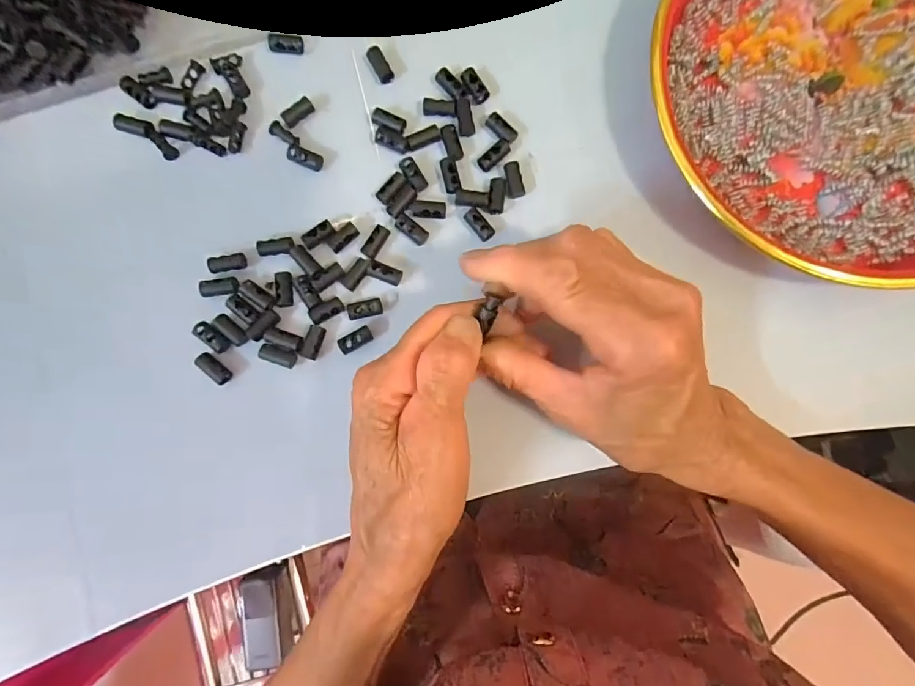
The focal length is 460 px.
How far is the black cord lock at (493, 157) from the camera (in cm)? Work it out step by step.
Edge pixels: (479, 168), (508, 142)
Actual size ≈ 2.2 cm
Apparent size = √((508 - 479)² + (168 - 142)²) = 39 px
Distance from the camera = focal length · actual size / apparent size = 460 · 2.2 / 39 = 25.9 cm
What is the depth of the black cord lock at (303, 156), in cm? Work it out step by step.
Edge pixels: (287, 149), (323, 166)
Actual size ≈ 2.2 cm
Apparent size = √((323 - 287)² + (166 - 149)²) = 40 px
Distance from the camera = focal length · actual size / apparent size = 460 · 2.2 / 40 = 25.3 cm
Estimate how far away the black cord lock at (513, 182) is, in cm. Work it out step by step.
Edge pixels: (509, 161), (517, 198)
Actual size ≈ 2.1 cm
Apparent size = √((517 - 509)² + (198 - 161)²) = 38 px
Distance from the camera = focal length · actual size / apparent size = 460 · 2.1 / 38 = 25.4 cm
